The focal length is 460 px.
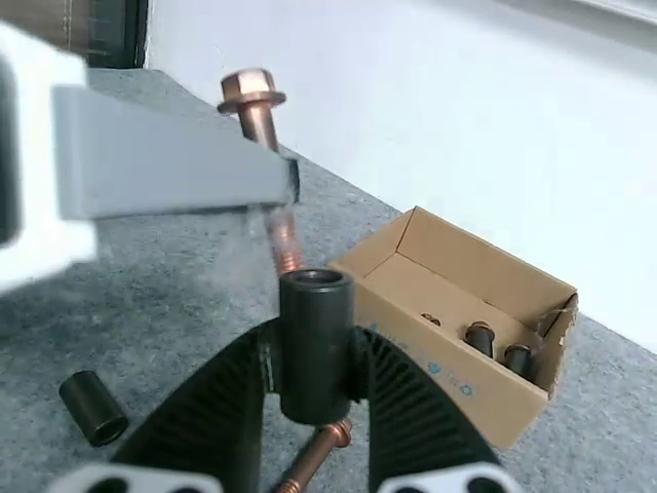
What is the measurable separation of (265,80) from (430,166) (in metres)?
0.368

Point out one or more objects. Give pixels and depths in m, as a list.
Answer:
- loose bolt (313, 458): 0.227 m
- sleeve (313, 343): 0.110 m

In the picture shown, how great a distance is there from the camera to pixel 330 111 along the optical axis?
537 millimetres

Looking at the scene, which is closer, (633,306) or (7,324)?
(7,324)

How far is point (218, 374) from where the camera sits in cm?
9.9

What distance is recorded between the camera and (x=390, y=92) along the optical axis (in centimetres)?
48.9

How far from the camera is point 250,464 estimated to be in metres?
0.089

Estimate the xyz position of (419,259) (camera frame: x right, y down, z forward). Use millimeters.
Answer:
(72, 11, 425)

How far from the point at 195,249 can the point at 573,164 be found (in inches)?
12.97

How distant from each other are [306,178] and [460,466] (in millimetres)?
460

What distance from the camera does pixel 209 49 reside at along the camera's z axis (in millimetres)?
616

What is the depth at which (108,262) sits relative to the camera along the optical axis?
0.316 m

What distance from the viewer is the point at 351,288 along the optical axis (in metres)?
0.115

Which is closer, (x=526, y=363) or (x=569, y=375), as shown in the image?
(x=526, y=363)

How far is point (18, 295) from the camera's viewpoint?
27.1 centimetres

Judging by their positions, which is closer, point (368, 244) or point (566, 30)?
point (368, 244)

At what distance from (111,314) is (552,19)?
15.96 inches

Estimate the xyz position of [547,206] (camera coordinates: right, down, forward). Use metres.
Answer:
(0.192, -0.037, 0.433)
